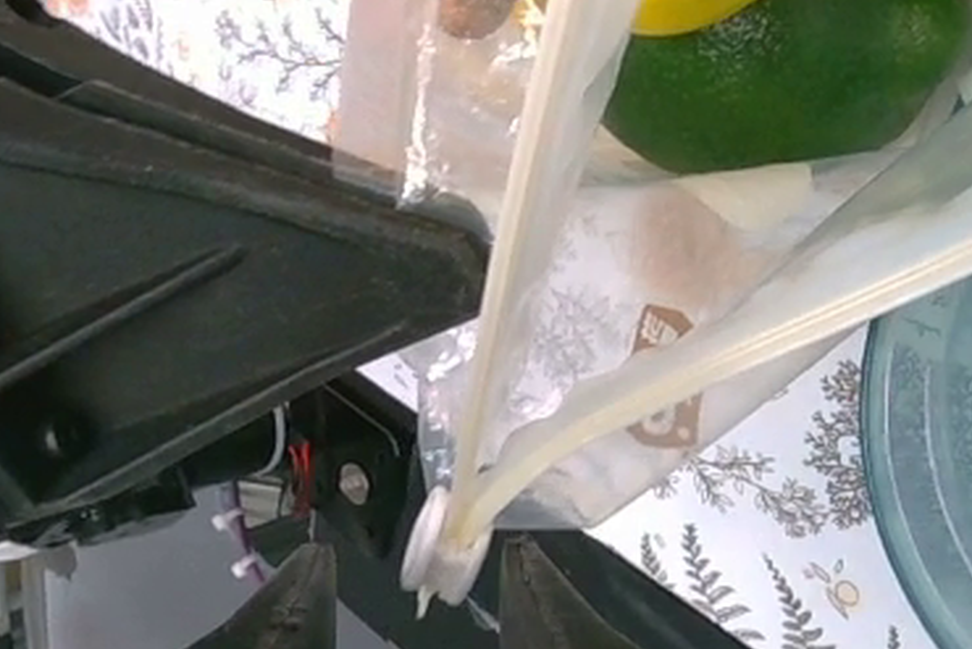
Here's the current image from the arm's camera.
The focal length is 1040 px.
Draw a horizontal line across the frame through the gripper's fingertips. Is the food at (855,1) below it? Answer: No.
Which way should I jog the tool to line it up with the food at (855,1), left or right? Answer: Right.
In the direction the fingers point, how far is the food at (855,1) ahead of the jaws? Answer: 3 inches.
